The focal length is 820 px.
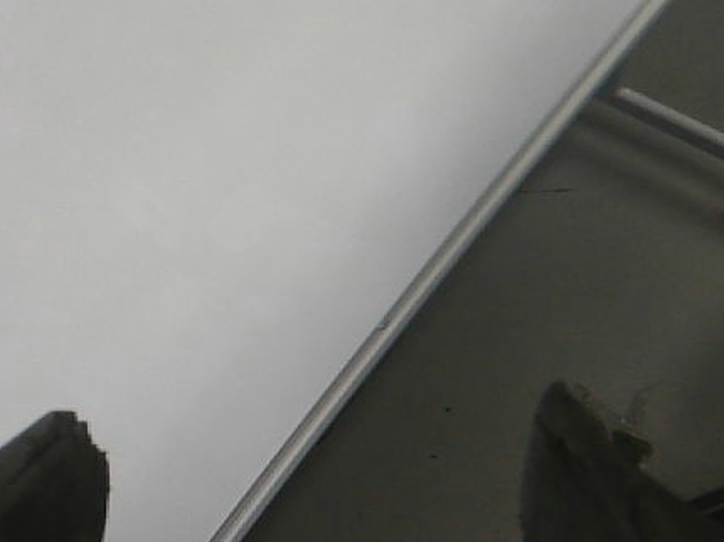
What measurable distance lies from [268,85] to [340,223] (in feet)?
0.290

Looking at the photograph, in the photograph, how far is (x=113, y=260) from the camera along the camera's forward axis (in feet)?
1.203

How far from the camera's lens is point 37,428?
0.346 ft

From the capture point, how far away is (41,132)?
0.335 m

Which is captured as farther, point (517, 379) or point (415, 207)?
point (517, 379)

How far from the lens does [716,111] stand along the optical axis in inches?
51.31

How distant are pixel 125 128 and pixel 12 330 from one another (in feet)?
0.326

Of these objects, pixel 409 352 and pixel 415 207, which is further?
pixel 409 352

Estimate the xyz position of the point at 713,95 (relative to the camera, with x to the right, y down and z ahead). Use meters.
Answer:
(0.537, -0.269, 1.317)

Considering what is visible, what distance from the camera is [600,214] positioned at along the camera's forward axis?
1.261 metres

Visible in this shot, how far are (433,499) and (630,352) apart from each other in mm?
340

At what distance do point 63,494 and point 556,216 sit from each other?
1.217 metres

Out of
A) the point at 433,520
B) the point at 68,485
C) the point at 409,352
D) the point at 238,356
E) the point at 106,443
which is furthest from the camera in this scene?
the point at 409,352

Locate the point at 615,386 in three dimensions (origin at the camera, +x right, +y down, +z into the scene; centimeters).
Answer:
(34.4, 15.7, 114.9)

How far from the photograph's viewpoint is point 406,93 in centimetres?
45.8

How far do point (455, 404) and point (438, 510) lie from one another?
0.147 metres

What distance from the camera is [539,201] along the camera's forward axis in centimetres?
128.1

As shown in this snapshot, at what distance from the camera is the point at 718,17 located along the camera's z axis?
4.514 ft

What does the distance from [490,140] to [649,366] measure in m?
0.746

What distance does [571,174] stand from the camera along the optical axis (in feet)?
4.250

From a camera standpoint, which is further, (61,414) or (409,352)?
(409,352)

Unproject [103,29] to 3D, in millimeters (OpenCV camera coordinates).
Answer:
(-108, -101, 342)

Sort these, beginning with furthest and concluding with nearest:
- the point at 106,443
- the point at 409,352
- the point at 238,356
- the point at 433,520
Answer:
the point at 409,352
the point at 433,520
the point at 238,356
the point at 106,443
